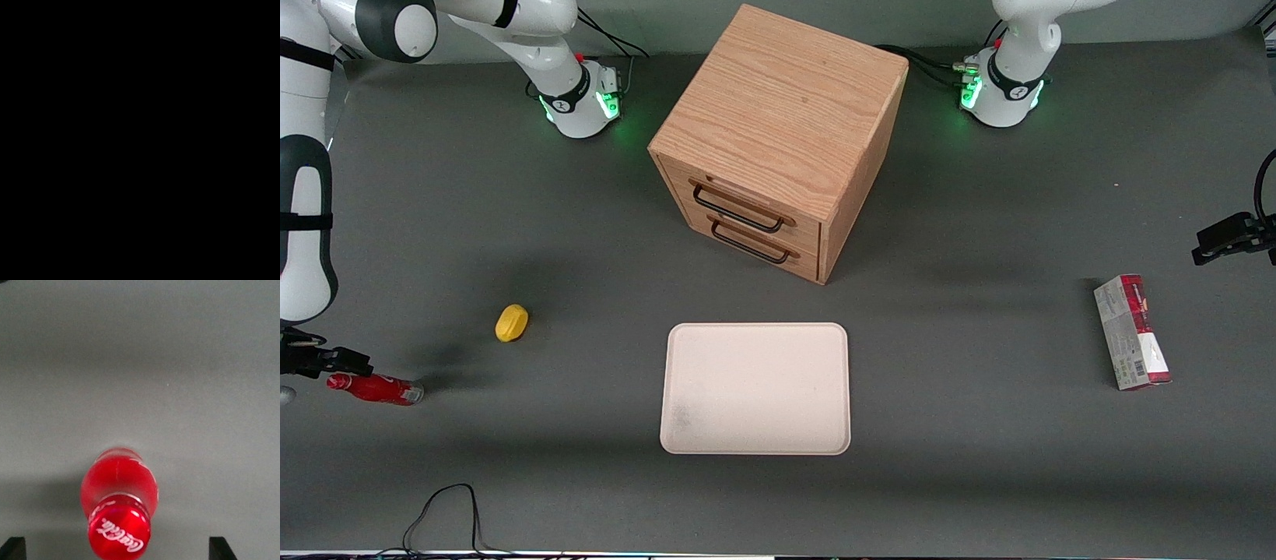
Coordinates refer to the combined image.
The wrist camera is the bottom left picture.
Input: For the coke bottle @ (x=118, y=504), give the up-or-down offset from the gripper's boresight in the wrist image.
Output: 23 mm up.
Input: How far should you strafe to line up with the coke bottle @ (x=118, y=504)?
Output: 3 mm right.
